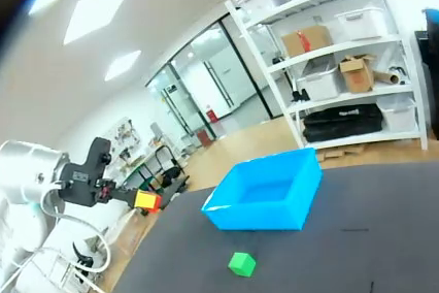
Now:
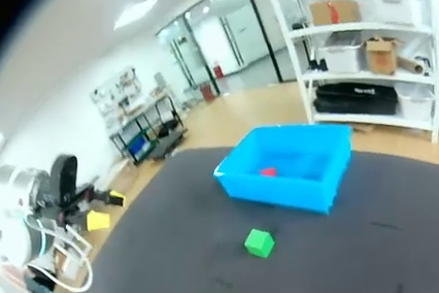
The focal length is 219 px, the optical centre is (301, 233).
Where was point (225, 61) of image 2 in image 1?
[216, 104]
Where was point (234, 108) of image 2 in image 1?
[231, 150]
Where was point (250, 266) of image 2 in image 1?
[237, 285]
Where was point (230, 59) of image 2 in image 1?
[221, 102]
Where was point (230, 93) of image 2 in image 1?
[226, 136]
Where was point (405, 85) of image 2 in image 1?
[385, 98]
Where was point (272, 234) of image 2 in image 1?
[253, 255]
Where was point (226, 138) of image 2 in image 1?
hidden
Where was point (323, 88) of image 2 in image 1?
[309, 117]
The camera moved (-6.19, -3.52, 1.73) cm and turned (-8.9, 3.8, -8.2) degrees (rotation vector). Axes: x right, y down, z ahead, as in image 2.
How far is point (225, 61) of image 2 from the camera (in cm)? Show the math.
Same point in image 1: (216, 104)
Lens distortion: too large to triangulate
Estimated depth ≈ 285.0 cm
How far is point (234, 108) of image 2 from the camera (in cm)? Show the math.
Same point in image 1: (231, 150)
Lens distortion: too large to triangulate
Estimated depth ≈ 267.8 cm
